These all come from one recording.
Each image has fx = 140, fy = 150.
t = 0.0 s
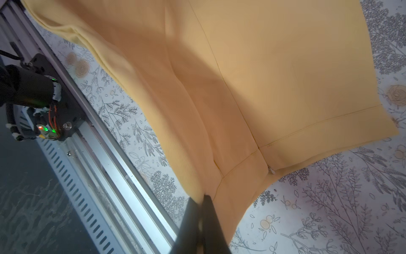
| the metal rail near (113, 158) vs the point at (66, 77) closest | the metal rail near (113, 158) |
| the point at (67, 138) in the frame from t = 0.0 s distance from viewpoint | 289 mm |
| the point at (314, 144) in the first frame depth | 198 mm |
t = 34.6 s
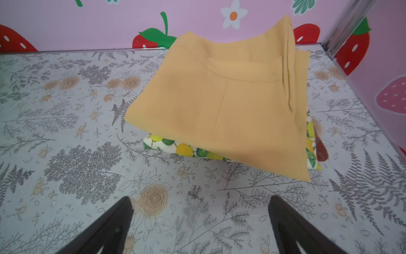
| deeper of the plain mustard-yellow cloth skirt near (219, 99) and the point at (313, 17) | the point at (313, 17) |
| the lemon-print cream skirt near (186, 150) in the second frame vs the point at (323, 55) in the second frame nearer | the lemon-print cream skirt near (186, 150) in the second frame |
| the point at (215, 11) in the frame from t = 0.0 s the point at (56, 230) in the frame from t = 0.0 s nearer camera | the point at (215, 11) in the frame from t = 0.0 s |
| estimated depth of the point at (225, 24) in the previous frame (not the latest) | 196 mm |
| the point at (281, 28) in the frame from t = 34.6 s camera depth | 227 mm |
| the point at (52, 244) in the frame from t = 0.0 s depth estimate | 266 mm |
